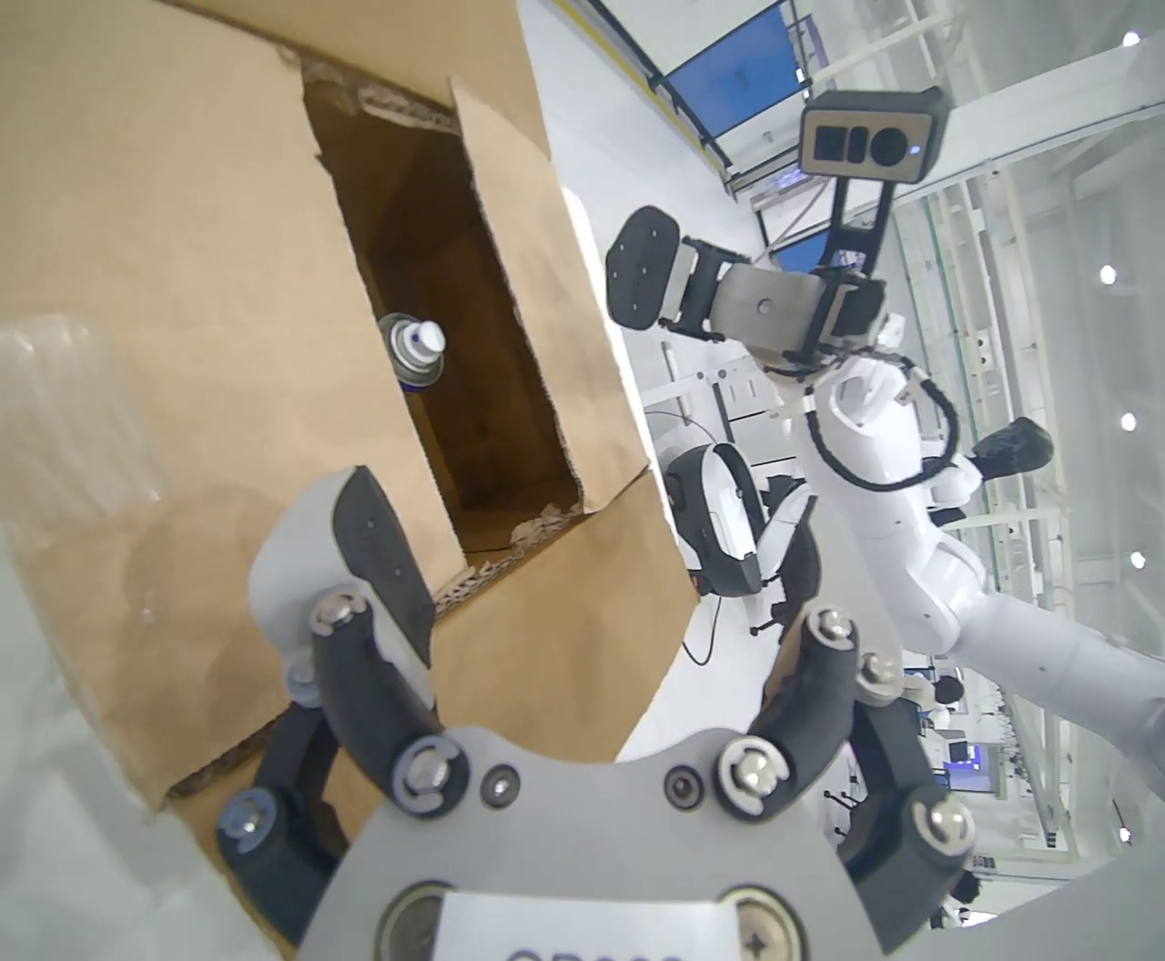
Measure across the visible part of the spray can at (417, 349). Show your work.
Physical span ≈ 4.3 cm
Opposite edges: (405, 314), (430, 384)
Span in the image = √((430 - 405)² + (384 - 314)²) = 74 px
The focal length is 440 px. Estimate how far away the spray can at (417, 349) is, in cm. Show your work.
Distance = focal length × physical span / span in the image = 440 × 4.3 / 74 = 25.6 cm
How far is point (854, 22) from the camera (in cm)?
390.9
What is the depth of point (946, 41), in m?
3.944
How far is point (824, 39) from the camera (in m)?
4.048
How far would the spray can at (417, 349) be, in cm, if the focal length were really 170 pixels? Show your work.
Distance = focal length × physical span / span in the image = 170 × 4.3 / 74 = 9.9 cm
